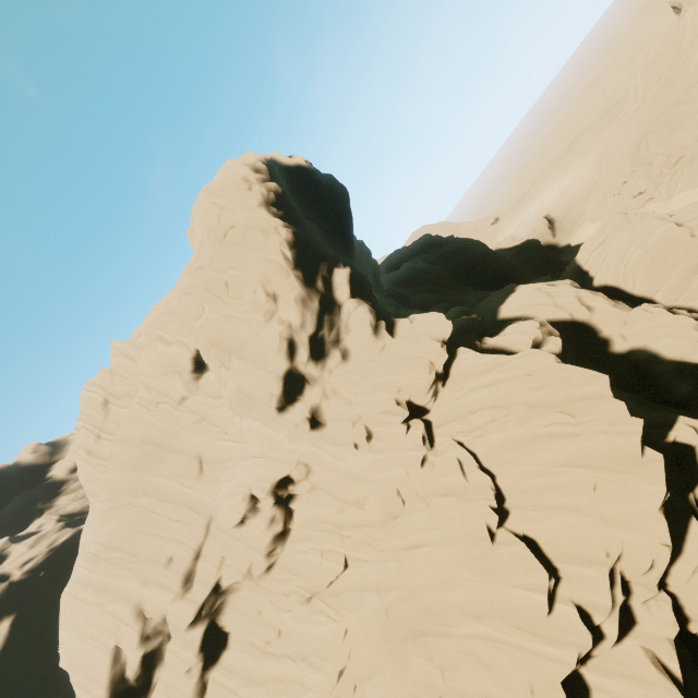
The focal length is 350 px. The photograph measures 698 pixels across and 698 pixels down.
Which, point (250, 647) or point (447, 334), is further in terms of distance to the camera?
point (250, 647)

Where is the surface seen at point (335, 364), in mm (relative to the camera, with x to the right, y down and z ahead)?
(-876, 1016, 22422)

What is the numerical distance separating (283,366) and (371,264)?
2007 cm

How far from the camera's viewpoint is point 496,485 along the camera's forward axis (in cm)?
1603

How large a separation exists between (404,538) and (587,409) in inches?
418

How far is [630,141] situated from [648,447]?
56.0 meters

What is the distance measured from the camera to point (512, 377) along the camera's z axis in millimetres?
17750

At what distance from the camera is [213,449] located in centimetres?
2614

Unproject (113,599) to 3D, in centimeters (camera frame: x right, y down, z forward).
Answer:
(-1517, 1616, 2253)

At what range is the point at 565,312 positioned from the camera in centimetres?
2552

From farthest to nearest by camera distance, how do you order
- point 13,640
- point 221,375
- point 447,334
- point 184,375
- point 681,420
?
point 13,640 > point 184,375 > point 221,375 > point 447,334 > point 681,420

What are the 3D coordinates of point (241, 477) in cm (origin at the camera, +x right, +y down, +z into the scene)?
(-685, 818, 2227)

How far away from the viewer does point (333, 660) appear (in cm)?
1836

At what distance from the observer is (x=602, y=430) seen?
14086 millimetres

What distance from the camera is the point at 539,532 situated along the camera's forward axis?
46.5 feet

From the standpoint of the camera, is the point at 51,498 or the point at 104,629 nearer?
the point at 104,629

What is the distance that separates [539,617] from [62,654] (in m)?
30.6

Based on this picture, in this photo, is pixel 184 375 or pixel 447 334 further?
pixel 184 375

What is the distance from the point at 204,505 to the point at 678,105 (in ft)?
233

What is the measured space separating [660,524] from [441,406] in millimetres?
10083

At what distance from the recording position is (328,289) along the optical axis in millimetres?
22344

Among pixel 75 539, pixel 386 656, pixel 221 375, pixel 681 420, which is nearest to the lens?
pixel 681 420

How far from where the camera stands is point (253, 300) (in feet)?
69.3
